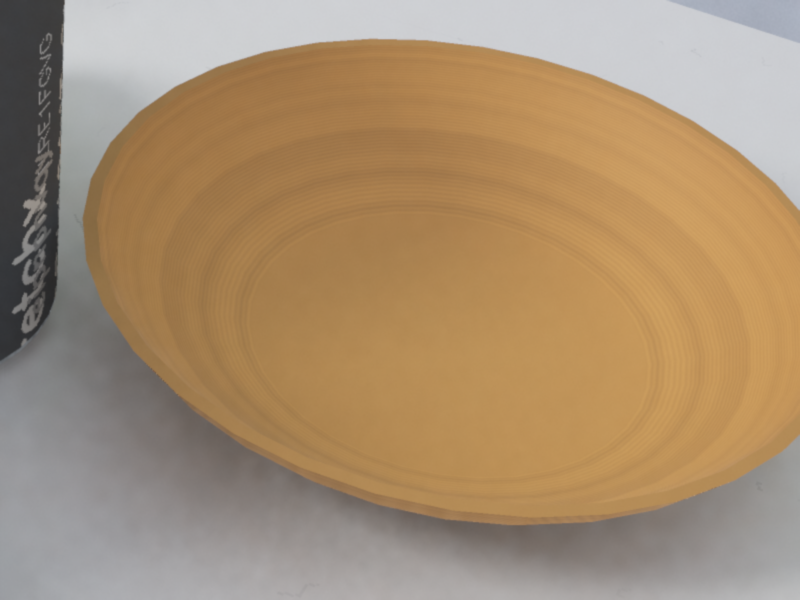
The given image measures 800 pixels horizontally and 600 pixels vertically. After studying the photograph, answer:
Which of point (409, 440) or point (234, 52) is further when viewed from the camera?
point (234, 52)

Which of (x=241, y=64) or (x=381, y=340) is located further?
(x=241, y=64)

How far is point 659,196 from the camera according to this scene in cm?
42.8

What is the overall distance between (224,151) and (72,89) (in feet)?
0.218

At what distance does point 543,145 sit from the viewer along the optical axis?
0.440 meters

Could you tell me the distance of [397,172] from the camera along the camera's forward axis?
43.5 centimetres

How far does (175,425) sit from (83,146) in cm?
10.4

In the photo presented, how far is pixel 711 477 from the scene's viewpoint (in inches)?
13.03

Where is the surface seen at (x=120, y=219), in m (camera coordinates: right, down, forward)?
(-0.061, -0.017, 0.377)

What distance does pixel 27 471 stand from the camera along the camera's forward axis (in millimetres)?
350

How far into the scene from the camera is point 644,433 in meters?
0.376

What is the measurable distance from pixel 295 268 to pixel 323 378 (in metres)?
0.039

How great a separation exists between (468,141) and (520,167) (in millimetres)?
15

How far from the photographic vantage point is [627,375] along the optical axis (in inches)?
15.53

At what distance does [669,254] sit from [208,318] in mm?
115

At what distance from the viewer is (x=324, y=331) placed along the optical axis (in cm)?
39.1

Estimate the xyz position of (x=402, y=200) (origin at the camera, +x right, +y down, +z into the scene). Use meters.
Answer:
(0.001, -0.025, 0.432)

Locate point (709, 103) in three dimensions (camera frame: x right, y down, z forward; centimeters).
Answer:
(8.9, -5.7, 50.2)

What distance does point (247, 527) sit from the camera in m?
0.347

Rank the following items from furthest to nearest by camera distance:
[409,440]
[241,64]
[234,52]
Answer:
[234,52] → [241,64] → [409,440]

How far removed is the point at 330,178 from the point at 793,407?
0.132 metres

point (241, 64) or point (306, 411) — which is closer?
point (306, 411)

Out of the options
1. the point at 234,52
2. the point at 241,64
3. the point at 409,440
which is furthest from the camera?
the point at 234,52
